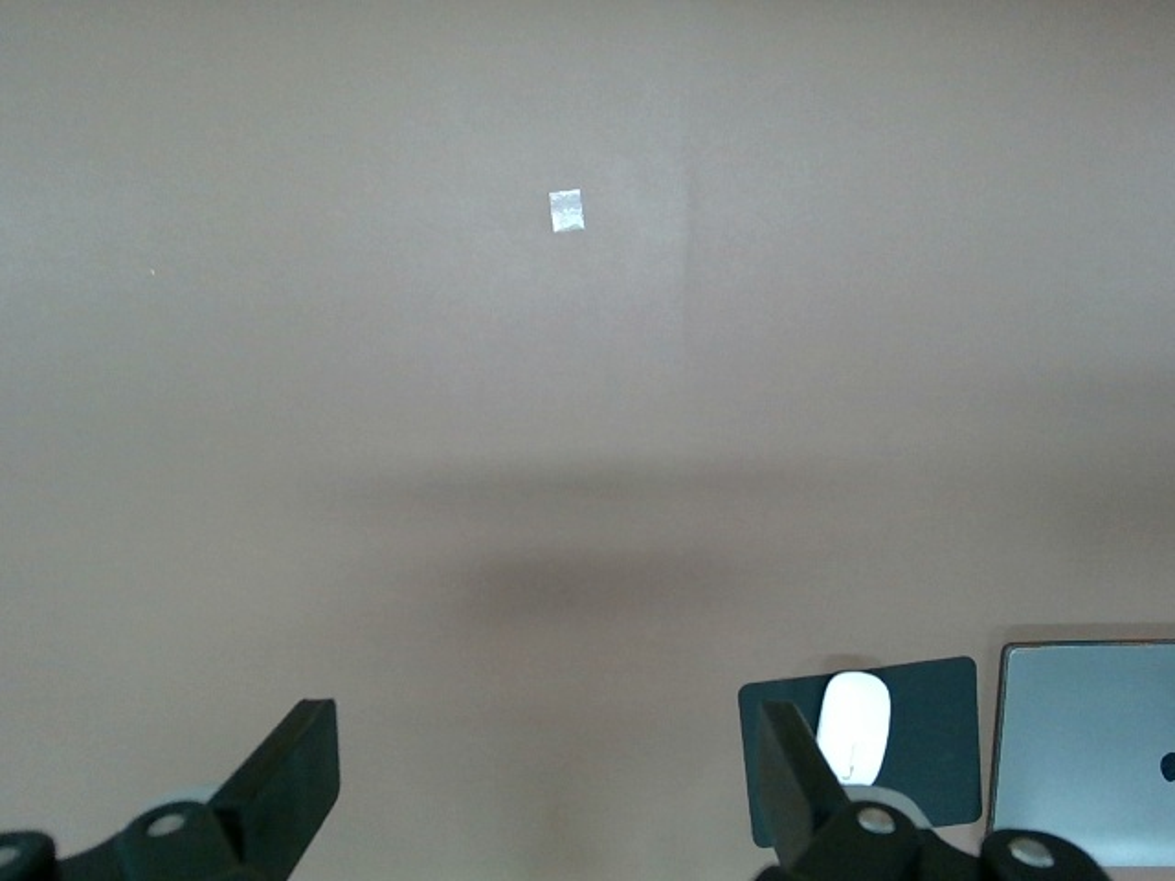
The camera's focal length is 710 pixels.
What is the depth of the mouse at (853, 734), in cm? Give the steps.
Actual size ≈ 10.0 cm
Endpoints: (853, 672), (853, 784)
Size in pixels = 784 - 672 = 112 px
Distance from the camera = focal length × actual size / size in pixels = 710 × 10.0 / 112 = 63.4 cm
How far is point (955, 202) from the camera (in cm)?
54.2
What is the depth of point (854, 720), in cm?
60.5
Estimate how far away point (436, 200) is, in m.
0.544
